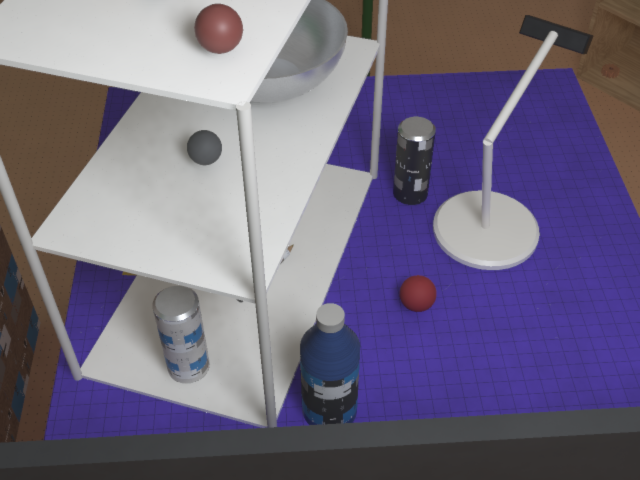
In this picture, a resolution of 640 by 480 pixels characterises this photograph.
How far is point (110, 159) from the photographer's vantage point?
3.176 feet

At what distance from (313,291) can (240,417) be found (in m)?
0.214

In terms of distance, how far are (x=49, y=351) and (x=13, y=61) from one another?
1.325m

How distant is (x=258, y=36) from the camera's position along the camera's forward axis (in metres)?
0.713

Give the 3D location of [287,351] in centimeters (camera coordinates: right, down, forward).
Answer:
(-4.2, 14.3, 107.5)

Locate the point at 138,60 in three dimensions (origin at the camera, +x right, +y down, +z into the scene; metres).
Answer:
(-0.149, -0.148, 0.690)

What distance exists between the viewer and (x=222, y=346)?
108.1 cm

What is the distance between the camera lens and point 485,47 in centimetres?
271.1

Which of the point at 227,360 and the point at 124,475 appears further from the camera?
the point at 227,360

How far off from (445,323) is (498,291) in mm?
95

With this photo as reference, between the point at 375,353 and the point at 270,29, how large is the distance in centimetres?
50.0

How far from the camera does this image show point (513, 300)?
3.736ft

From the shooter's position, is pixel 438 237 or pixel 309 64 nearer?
pixel 309 64

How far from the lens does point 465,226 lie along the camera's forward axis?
1.209 m

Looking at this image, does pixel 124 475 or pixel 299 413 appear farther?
pixel 299 413

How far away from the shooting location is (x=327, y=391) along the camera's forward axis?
3.069 feet

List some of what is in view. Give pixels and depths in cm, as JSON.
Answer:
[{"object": "ball", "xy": [218, 28], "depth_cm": 66.6}]

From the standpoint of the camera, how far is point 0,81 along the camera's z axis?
102.34 inches
